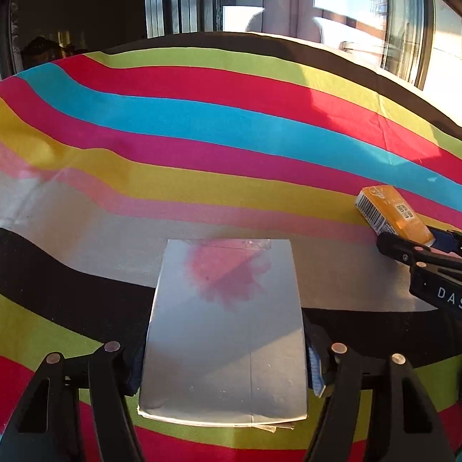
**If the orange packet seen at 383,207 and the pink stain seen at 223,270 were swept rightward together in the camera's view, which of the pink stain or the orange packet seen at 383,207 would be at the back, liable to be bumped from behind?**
The pink stain.

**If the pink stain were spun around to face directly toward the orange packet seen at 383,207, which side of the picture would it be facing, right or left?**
Right.

